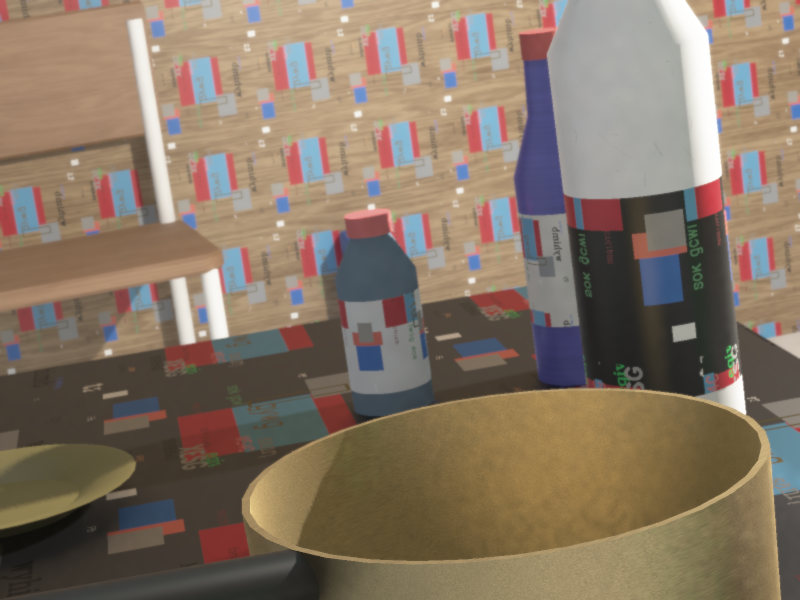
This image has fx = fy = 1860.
[INFO] more remote of pixel (395, 352) and pixel (681, 216): pixel (395, 352)
[INFO] more remote of pixel (622, 575) and pixel (528, 259): pixel (528, 259)
[INFO] distance camera to the bottle at (382, 319) (m): 1.20
[INFO] distance from camera to pixel (84, 451) (m): 1.18
[INFO] distance camera to pixel (256, 386) (m): 1.34
